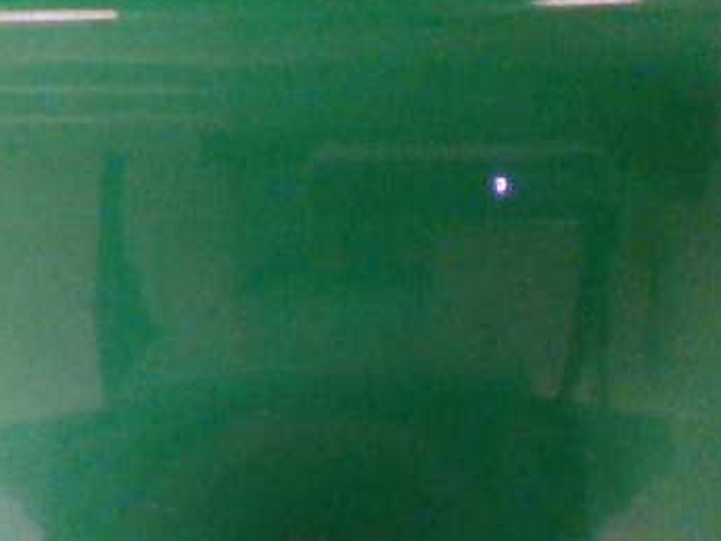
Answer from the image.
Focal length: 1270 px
(1) distance camera the surface at (x=393, y=464)
[mm] Format: JSON
Solution: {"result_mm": 175}
(2) Give me the depth of the surface at (x=460, y=57). [mm] Format: JSON
Solution: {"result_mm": 171}
(3) the camera and the surface at (x=258, y=178) less than 370 mm apart? Format: JSON
Solution: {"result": true}
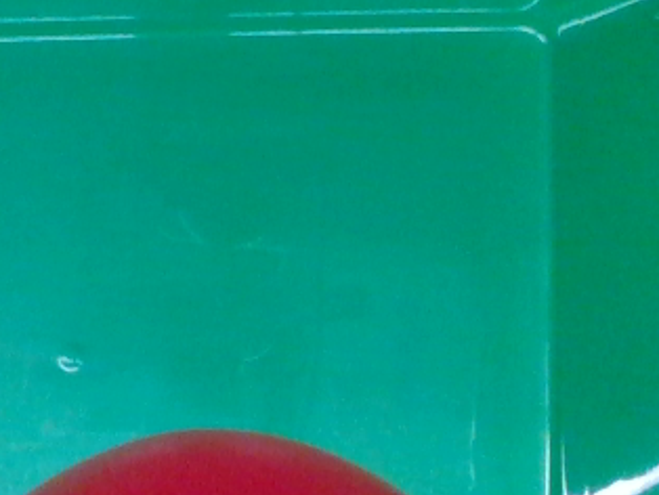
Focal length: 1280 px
(4) distance camera the surface at (x=26, y=91)
[mm] Format: JSON
Solution: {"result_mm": 442}
(5) Give me the depth of the surface at (x=473, y=479). [mm] Format: JSON
Solution: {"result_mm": 476}
(6) the camera and the surface at (x=97, y=34) less than 800 mm apart? Format: JSON
Solution: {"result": true}
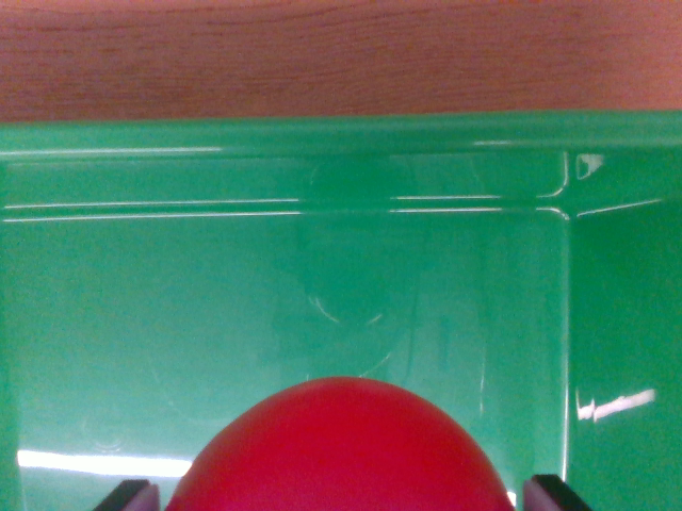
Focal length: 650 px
(7) distance camera the surface at (x=378, y=126)
[mm] Format: JSON
Solution: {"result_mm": 206}
(8) Give me the depth of the surface at (x=510, y=22). [mm] Format: JSON
Solution: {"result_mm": 329}
(9) the camera and the surface at (x=312, y=20) less than 200 mm apart? Format: JSON
Solution: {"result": false}
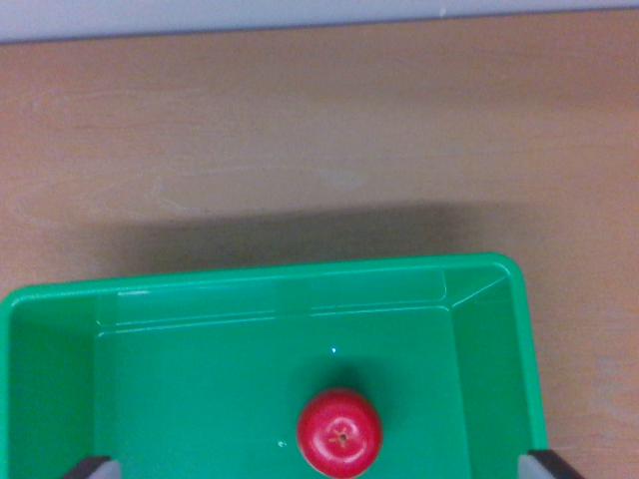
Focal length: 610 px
(10) distance camera the surface at (x=57, y=325)
[mm] Format: JSON
Solution: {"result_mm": 527}
(11) Give me the depth of the surface at (x=619, y=300). [mm] Format: JSON
Solution: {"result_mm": 607}
(12) the camera and the surface at (x=248, y=451) less than 250 mm apart? Format: JSON
Solution: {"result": false}
